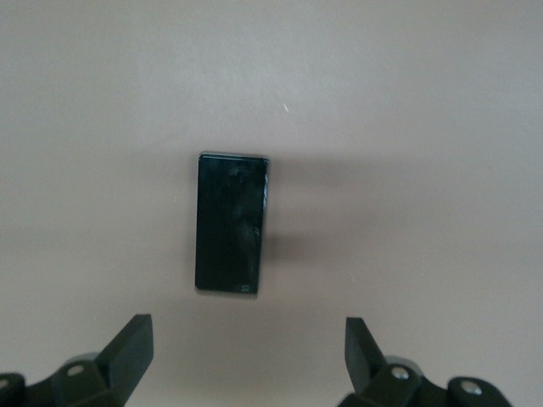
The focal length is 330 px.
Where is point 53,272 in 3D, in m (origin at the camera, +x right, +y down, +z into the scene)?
(-0.250, 0.077, 0.369)

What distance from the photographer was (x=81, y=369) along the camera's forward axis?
0.350 ft

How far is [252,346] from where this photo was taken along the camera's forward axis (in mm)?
394

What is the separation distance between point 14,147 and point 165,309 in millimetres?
234

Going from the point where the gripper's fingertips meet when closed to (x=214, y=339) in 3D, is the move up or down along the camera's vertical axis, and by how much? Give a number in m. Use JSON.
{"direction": "down", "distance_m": 0.102}

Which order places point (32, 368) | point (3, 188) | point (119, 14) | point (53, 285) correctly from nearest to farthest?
point (119, 14)
point (3, 188)
point (53, 285)
point (32, 368)

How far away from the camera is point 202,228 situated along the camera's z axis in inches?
13.79

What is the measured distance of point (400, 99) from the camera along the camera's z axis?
12.88 inches

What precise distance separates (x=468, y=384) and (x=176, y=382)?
0.396m

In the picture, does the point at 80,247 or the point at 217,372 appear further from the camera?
the point at 217,372

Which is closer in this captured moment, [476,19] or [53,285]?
[476,19]

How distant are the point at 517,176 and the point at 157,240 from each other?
39.5cm

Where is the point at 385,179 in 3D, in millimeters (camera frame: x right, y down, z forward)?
(118, -27, 347)

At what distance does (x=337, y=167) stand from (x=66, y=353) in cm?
39.0

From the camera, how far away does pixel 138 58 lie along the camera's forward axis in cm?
31.6

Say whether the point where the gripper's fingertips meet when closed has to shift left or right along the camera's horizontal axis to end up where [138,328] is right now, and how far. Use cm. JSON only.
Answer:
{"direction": "left", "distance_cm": 4.5}

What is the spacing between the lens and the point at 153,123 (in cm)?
33.1

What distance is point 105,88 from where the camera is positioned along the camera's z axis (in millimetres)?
323

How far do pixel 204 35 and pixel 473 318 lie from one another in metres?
0.432

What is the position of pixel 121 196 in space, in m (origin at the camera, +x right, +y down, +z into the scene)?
(-0.162, -0.009, 0.349)

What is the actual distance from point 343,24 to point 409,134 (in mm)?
126

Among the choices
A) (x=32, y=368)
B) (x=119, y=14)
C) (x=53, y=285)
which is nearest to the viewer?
(x=119, y=14)

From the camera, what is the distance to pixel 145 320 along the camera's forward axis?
14.3 cm

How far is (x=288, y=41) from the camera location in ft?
1.028

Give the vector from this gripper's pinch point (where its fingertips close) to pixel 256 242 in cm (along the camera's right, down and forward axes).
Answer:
(-0.8, -2.0, 19.0)

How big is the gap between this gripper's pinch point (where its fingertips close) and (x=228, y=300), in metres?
0.226

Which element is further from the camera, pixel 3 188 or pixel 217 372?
pixel 217 372
